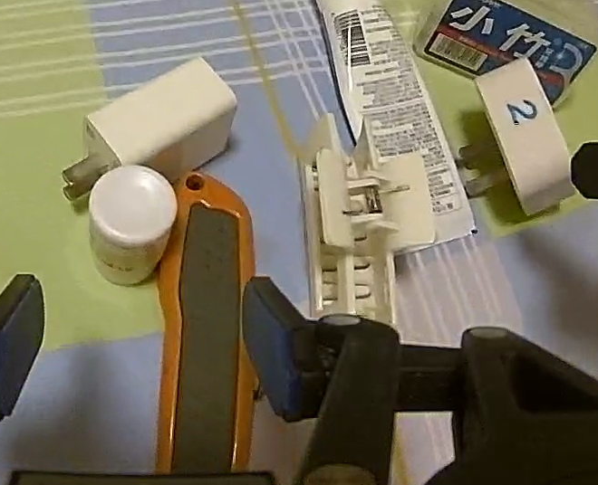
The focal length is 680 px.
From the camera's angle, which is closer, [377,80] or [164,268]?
[164,268]

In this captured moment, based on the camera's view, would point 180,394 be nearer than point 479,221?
Yes

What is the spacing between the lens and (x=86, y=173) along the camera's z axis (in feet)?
0.709

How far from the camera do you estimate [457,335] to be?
0.258m

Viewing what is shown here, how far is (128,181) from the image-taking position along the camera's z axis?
205 millimetres

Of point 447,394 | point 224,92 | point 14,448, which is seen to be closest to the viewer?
point 447,394

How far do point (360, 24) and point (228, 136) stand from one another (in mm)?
76

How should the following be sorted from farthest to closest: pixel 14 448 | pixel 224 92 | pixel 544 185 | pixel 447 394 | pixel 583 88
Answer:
1. pixel 583 88
2. pixel 544 185
3. pixel 224 92
4. pixel 14 448
5. pixel 447 394

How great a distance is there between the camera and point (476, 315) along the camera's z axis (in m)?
0.264

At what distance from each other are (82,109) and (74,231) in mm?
51

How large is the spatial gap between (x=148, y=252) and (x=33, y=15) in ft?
0.410

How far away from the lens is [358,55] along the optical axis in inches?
10.97

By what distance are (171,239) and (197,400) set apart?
5.7 centimetres

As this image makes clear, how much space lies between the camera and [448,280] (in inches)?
10.48

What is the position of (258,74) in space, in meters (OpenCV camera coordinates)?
(-0.016, -0.070, 0.276)

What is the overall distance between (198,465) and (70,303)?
0.071 m

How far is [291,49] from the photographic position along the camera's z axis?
0.936ft

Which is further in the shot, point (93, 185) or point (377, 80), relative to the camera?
point (377, 80)

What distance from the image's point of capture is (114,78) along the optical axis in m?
0.256

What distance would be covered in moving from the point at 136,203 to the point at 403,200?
8.8cm

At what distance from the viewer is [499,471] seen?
6.9 centimetres

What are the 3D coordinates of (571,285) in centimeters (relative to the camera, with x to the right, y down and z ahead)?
(12.2, 2.2, 28.4)

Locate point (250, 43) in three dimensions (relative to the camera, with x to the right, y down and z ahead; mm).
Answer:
(-20, -85, 280)
